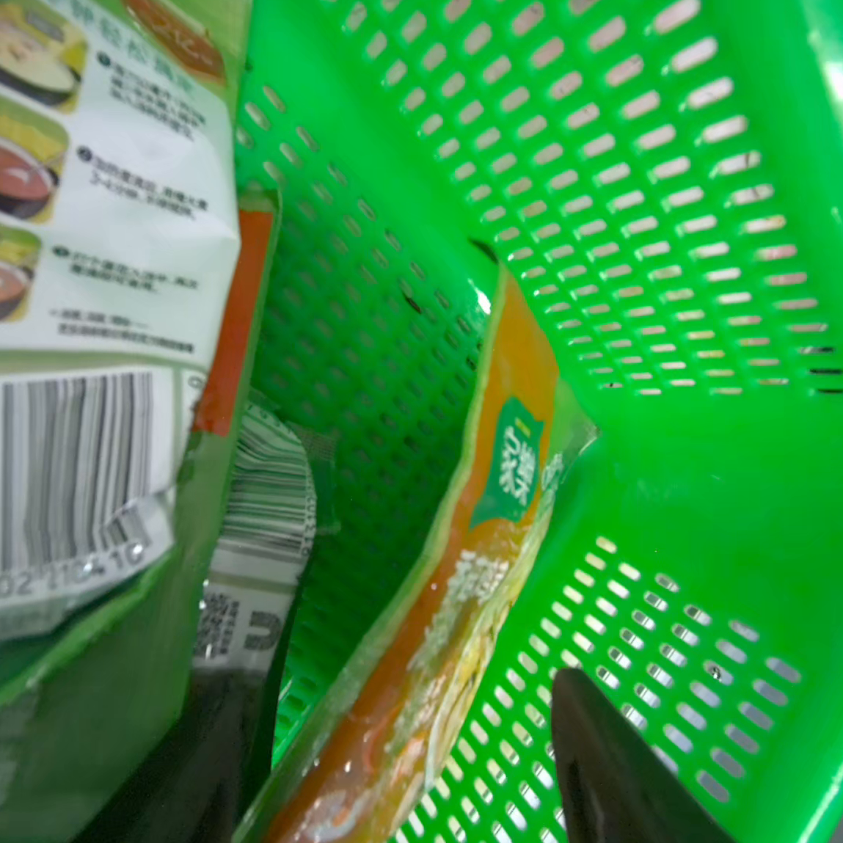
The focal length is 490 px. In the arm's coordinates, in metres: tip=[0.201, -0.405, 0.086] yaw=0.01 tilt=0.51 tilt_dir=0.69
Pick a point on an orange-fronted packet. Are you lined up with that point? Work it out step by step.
Orange-fronted packet: at (473, 570)
Spot straight below the gripper: (399, 698)
Offset right in the image ≈ 0.013 m
Offset up in the image ≈ 0.025 m
Image right, in the arm's axes = (cos(yaw), sin(yaw)) = (cos(0.01), sin(0.01)) = (1.000, 0.010)
Image up, in the arm's axes = (-sin(yaw), cos(yaw)) = (-0.010, 1.000)
Move = offset right × image right + offset up × image up = 0.013 × (1.000, 0.010) + 0.025 × (-0.010, 1.000) = (0.013, 0.025) m
New position = tip + move = (0.201, -0.405) + (0.013, 0.025) = (0.214, -0.380) m
Distance to move = √(0.013² + 0.025²) = 0.028 m
Lined up (within 0.02 m)? 0.028 ≥ 0.02, so no
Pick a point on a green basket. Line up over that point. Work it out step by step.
Green basket: at (771, 448)
Spot straight below the gripper: (399, 698)
Offset right in the image ≈ 0.123 m
Offset up in the image ≈ 0.034 m
Image right, in the arm's axes = (cos(yaw), sin(yaw)) = (cos(0.01), sin(0.01)) = (1.000, 0.010)
Image up, in the arm's axes = (-sin(yaw), cos(yaw)) = (-0.010, 1.000)
Move = offset right × image right + offset up × image up = 0.123 × (1.000, 0.010) + 0.034 × (-0.010, 1.000) = (0.123, 0.035) m
New position = tip + move = (0.201, -0.405) + (0.123, 0.035) = (0.324, -0.370) m
Distance to move = √(0.123² + 0.035²) = 0.128 m
Lined up to begin with (within 0.02 m)? 0.128 ≥ 0.02, so no
